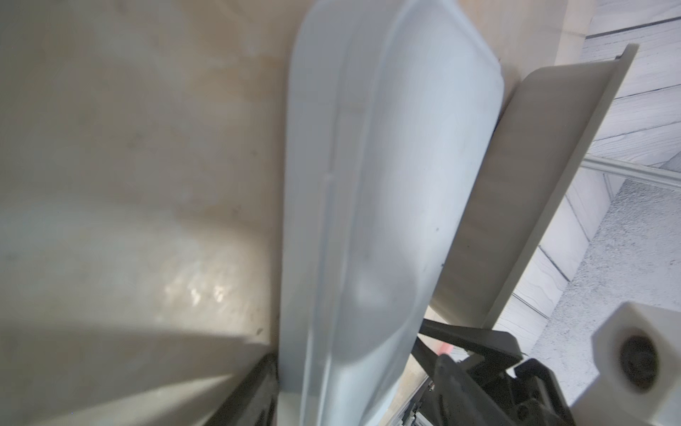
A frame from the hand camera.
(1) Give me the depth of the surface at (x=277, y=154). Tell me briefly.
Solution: Estimated at 6.0 centimetres.
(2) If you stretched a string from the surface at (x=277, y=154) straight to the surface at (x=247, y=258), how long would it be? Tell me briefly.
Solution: Estimated: 2.8 centimetres.
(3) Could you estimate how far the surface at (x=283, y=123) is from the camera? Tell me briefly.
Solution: Roughly 5.9 centimetres from the viewpoint.
